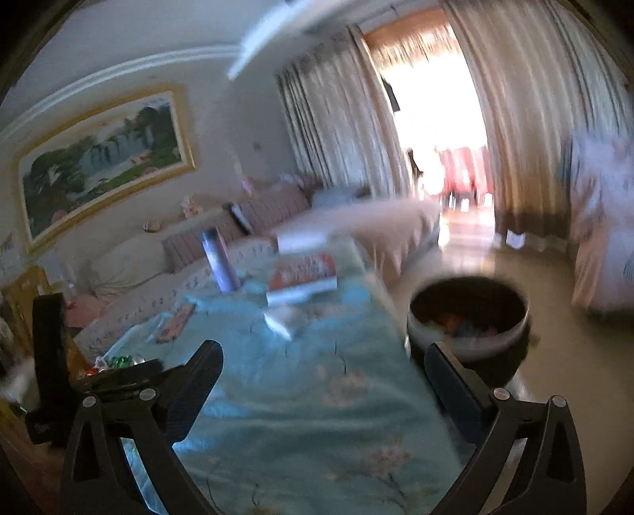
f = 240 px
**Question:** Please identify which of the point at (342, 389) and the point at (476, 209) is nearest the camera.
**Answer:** the point at (342, 389)

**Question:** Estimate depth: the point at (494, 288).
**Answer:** roughly 0.35 m

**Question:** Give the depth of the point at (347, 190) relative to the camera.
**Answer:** roughly 2.22 m

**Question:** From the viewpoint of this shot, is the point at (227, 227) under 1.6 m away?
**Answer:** no

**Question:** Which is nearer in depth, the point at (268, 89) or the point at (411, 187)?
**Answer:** the point at (411, 187)

